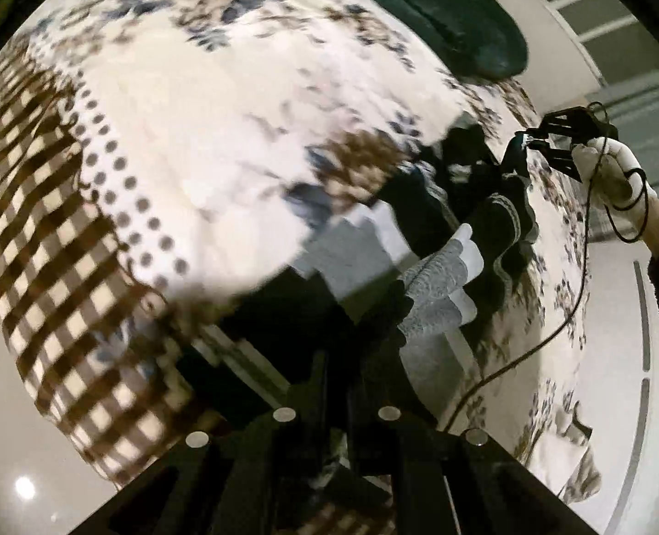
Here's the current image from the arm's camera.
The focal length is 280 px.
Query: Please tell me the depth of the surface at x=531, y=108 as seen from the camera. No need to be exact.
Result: ~82 cm
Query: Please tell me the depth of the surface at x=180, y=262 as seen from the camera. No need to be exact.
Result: ~16 cm
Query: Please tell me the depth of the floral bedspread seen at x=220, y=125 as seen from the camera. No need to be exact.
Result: ~19 cm
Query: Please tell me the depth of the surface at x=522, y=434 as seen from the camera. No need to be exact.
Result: ~36 cm
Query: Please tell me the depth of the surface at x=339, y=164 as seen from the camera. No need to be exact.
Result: ~24 cm
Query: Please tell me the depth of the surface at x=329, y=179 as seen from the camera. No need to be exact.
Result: ~23 cm
